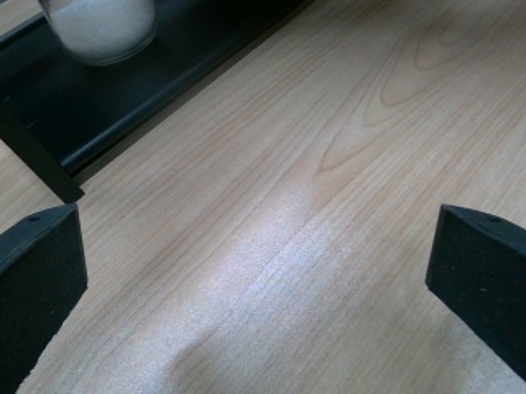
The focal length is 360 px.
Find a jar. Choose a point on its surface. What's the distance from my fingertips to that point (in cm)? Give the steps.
Where the fingertips would meet: pixel (249, 221), depth ~ 11.4 cm
Jar: pixel (104, 28), depth ~ 20.0 cm
Forward = object depth - fingertip depth = 20.0 - 11.4 = 8.6 cm
Right of the fingertips ~ -7.4 cm
Down from the fingertips ~ -10.3 cm
Distance = sqrt(forward**2 + right**2 + down**2) = sqrt(8.6**2 + (-7.4)**2 + (-10.3)**2) = 15.3 cm
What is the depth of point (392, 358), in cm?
9.8
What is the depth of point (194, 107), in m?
0.19
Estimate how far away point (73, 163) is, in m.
0.17
